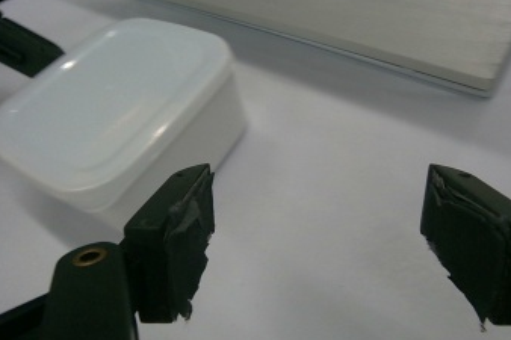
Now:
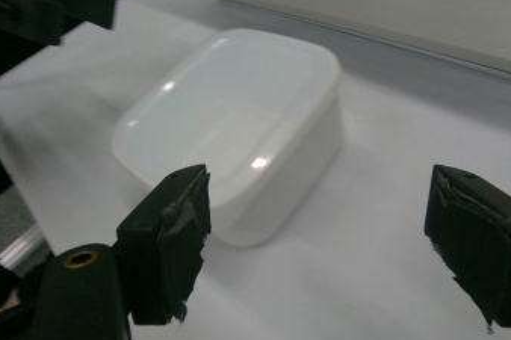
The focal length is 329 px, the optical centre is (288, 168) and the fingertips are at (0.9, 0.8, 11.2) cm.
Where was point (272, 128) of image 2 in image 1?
[159, 110]
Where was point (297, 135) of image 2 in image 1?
[185, 115]
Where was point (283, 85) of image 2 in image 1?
[174, 70]
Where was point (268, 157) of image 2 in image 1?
[154, 136]
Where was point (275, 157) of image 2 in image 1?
[162, 136]
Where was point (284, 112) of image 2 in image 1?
[173, 95]
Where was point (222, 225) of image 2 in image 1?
[107, 206]
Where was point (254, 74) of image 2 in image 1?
[147, 60]
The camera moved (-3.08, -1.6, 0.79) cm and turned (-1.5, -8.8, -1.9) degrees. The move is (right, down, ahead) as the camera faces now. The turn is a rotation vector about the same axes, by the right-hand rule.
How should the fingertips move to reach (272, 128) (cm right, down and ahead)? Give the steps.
In image 1: (159, 110)
Lens distortion: small
Without the rotation = (159, 110) rotated by (1.5, 8.8, 1.9) degrees = (216, 101)
Shift in x = 216 − 272 = -56 px
Pixels from centre = 216 − 288 = -72 px
Depth = (focal length × move right − pixels from centre × move ahead) / shift = (329 × (-3.08) − (-72) × 0.79) / (-56) = (-1013.32 − (-56.88)) / (-56) = -956.44 / (-56) = 17.1 cm
Right of the camera = (x − centre x) × depth / focal length = (272 − 288) × 17.1 / 329 = -0.8 cm
Down from the camera = (y − centre y) × depth / focal length = (128 − 168) × 17.1 / 329 = -2.1 cm
From the fingertips = (right, down, depth) − fingertips = (-0.8, -2.1, 17.1) − (0.9, 0.8, 11.2) = (-1.7, -2.9, 5.9) cm
Between the fingers? no
